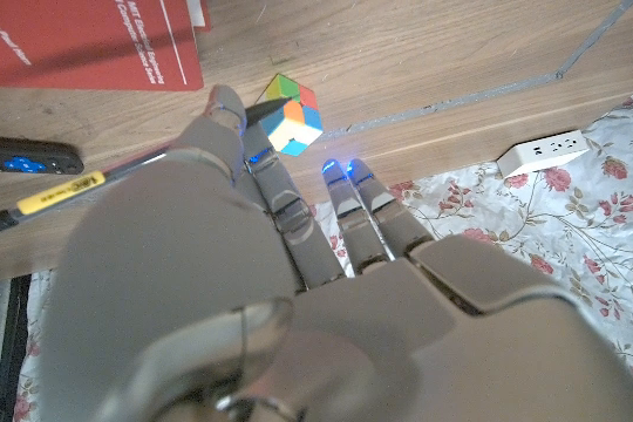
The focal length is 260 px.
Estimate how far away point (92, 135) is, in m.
0.28
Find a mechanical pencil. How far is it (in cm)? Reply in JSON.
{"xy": [56, 196], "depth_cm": 11.7}
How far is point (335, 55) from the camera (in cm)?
25.2
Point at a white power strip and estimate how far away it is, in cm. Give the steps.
Position in the image: (548, 155)
Opposite edges: (539, 139), (545, 167)
Apparent span = sqrt((545 - 539)^2 + (167 - 139)^2) = 29 px
Physical span ≈ 5.9 cm
Depth = focal length * physical span / apparent span = 260 * 5.9 / 29 = 52.9 cm
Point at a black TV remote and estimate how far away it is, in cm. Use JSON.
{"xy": [14, 155], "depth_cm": 26.0}
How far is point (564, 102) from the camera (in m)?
0.42
